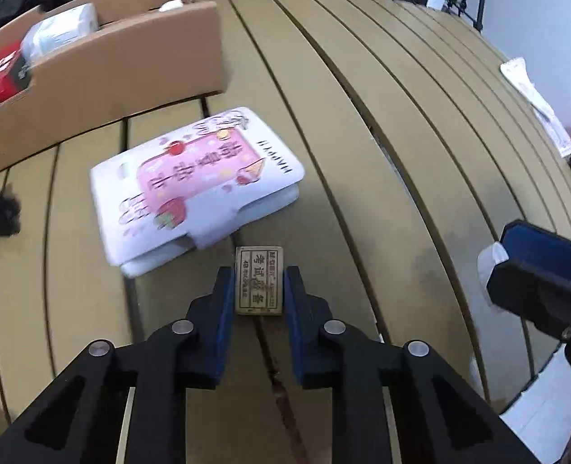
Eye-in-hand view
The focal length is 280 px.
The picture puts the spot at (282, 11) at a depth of 25.1 cm.
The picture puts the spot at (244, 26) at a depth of 22.9 cm.
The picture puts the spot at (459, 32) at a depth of 32.7 cm.
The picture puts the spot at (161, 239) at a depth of 11.4 cm.
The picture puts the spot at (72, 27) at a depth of 15.6 cm.
